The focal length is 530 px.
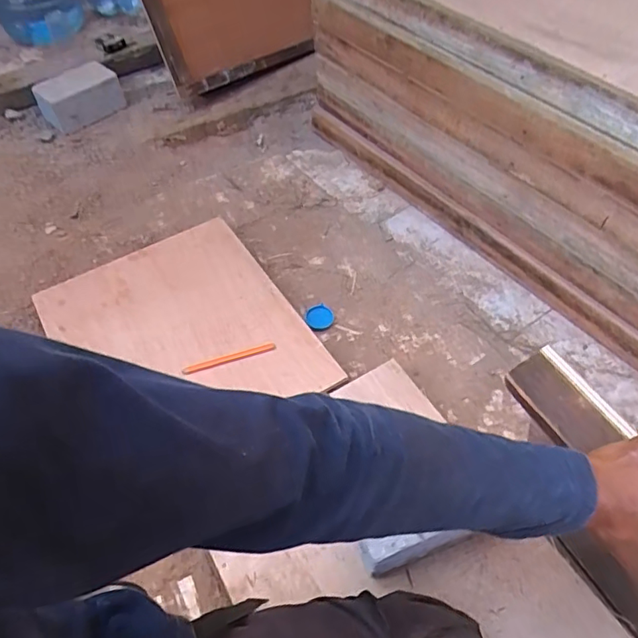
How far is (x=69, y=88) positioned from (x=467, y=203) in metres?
1.132

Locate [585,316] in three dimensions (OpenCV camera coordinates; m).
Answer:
(0.495, -0.005, 0.978)

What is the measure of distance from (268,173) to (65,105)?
628 millimetres

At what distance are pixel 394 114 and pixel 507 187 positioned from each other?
1.071 feet

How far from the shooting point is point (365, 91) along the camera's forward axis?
3.864 feet

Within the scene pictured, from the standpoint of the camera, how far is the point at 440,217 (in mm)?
1176

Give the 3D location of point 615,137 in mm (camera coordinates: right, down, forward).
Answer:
(428, -262, 759)

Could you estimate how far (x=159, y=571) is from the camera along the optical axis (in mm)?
773

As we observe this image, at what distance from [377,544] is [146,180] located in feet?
3.402

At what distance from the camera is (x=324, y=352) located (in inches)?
36.19

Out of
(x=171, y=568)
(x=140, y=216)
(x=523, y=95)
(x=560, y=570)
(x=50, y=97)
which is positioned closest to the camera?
(x=560, y=570)

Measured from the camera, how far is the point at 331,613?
1.788 ft

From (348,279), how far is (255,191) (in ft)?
1.223

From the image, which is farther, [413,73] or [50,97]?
[50,97]

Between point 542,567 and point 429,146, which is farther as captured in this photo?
point 429,146

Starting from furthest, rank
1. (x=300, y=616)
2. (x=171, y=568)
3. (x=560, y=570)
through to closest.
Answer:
(x=171, y=568)
(x=560, y=570)
(x=300, y=616)

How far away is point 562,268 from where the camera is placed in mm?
970

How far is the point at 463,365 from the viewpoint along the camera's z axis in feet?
3.172

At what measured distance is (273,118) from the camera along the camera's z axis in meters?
1.478

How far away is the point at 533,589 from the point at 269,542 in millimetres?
522

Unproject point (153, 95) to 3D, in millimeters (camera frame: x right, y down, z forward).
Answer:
(-520, -702, 1654)

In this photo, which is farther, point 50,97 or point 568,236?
point 50,97

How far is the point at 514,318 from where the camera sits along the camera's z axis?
3.376ft
